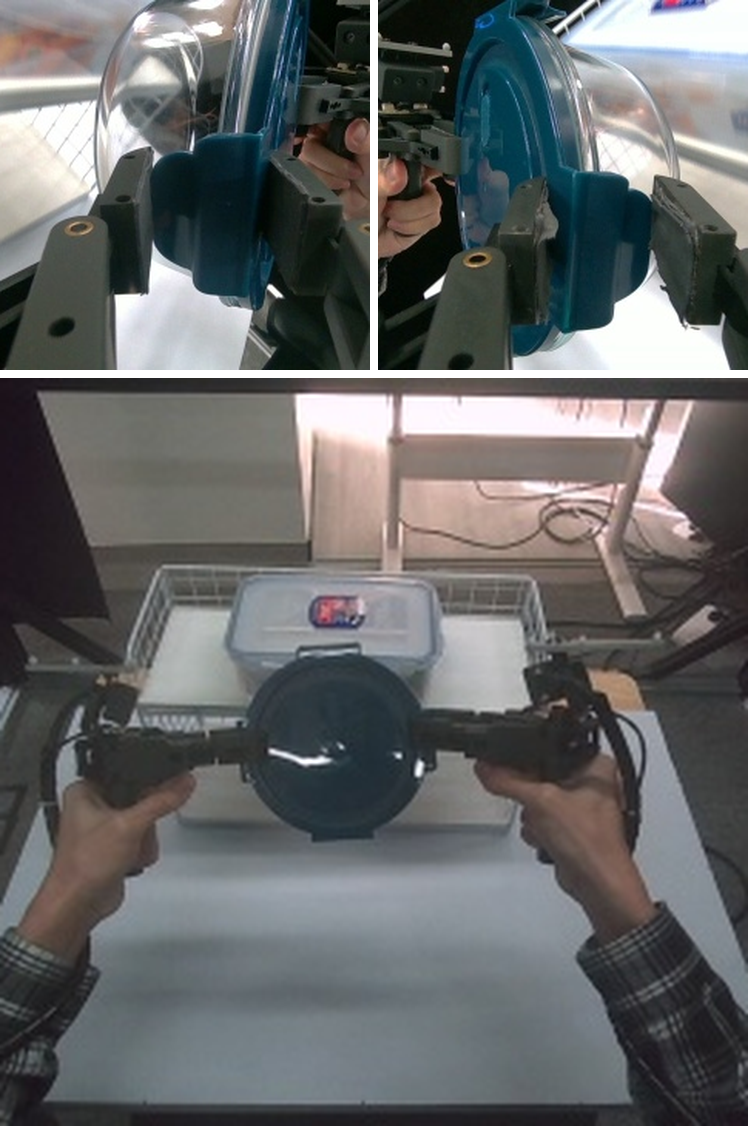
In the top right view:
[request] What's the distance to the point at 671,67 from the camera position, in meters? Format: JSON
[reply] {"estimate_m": 0.163}
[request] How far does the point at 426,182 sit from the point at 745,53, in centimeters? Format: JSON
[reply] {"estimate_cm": 27.3}
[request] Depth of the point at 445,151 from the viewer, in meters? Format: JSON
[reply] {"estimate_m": 0.210}
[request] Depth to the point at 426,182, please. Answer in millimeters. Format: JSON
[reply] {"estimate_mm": 312}
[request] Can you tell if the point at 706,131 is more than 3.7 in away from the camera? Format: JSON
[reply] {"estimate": true}
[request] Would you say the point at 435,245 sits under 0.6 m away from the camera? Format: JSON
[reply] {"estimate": false}
